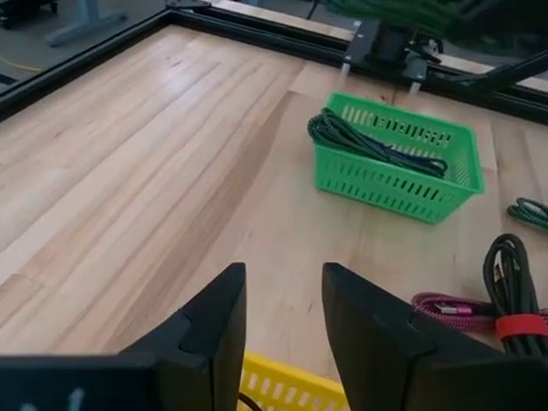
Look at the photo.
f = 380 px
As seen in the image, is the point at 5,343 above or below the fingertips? Below
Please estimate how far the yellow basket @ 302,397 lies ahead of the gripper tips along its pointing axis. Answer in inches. Around 2.2 inches
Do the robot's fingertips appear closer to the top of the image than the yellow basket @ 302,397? Yes
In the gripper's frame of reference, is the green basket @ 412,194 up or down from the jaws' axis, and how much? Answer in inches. Down 1.7 inches
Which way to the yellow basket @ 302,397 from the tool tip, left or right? Right
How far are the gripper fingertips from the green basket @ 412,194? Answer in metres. Around 0.275 metres
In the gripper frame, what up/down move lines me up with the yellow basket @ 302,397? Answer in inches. Down 3.9 inches
